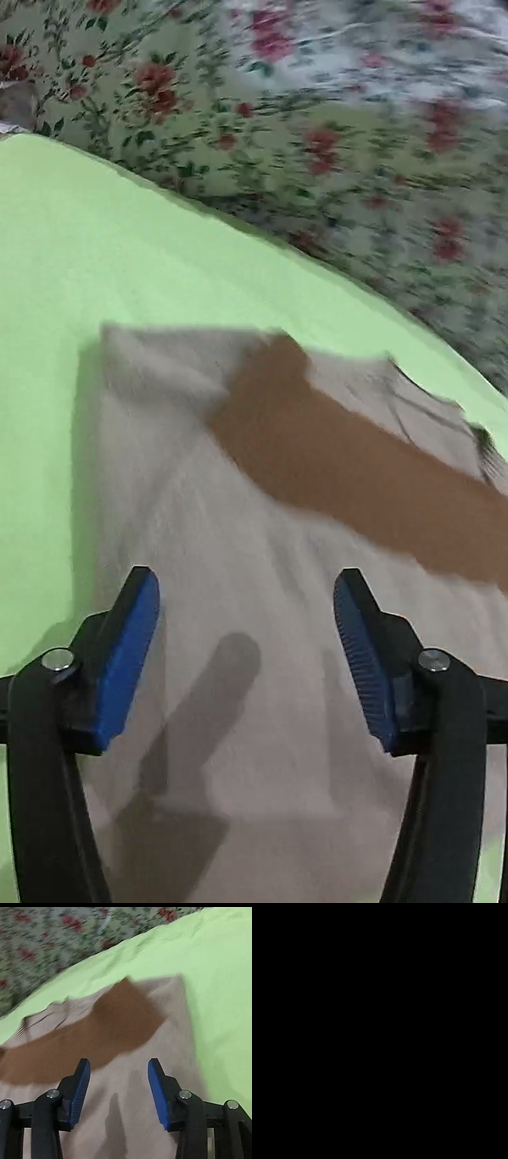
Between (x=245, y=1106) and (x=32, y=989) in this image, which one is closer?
(x=245, y=1106)

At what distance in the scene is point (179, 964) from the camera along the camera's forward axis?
0.718ft

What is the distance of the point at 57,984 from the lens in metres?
0.35

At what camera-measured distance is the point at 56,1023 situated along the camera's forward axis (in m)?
0.28

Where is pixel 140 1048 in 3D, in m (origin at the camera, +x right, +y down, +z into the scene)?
(0.015, 0.016, 0.174)

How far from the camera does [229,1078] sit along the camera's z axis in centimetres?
12.6

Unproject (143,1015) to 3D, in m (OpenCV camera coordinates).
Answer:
(0.019, -0.019, 0.185)

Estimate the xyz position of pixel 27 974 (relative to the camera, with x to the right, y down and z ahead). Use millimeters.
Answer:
(-258, -151, 366)

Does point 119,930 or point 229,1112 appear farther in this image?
point 119,930

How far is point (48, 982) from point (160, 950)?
28.0cm

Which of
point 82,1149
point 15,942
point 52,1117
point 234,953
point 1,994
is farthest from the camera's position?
point 1,994

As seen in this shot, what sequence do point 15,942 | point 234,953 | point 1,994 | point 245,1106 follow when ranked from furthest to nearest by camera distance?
point 1,994 > point 15,942 > point 234,953 > point 245,1106

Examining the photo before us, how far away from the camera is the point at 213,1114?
7.2cm

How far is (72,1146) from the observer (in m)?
0.16

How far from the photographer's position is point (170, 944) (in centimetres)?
24.9

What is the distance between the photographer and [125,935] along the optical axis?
1.013 feet

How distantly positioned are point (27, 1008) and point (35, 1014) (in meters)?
0.08

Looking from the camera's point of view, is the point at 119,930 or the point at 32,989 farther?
the point at 32,989

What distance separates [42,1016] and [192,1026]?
282mm

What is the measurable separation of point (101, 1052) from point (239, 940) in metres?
0.25

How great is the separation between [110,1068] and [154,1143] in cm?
9.5

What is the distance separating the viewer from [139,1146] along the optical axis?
0.420 ft

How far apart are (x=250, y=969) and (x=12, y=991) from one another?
21.85 inches
